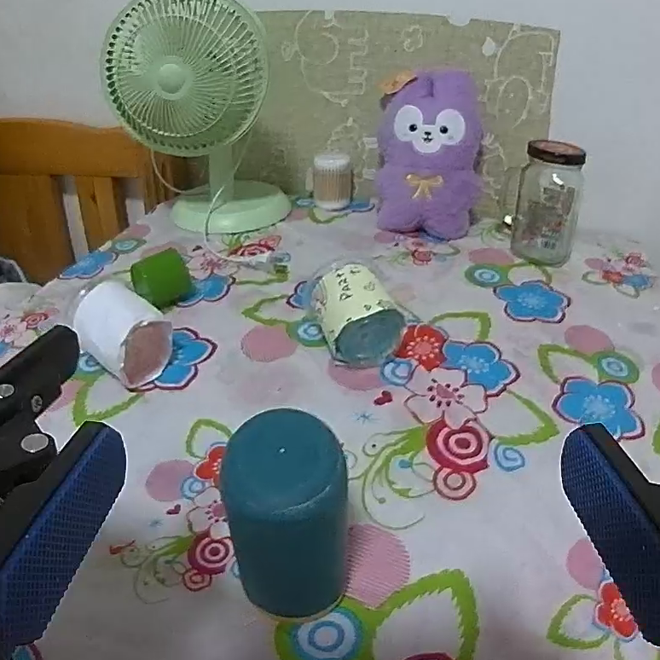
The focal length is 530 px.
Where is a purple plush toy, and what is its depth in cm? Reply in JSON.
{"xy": [426, 157], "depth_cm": 63.8}
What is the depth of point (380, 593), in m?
0.251
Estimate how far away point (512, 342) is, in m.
0.466
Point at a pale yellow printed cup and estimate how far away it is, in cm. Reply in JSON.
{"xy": [354, 312], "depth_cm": 40.9}
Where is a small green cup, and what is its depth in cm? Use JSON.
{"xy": [160, 276], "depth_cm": 49.6}
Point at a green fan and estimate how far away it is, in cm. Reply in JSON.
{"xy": [186, 97], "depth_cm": 56.0}
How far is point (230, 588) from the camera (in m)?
0.249
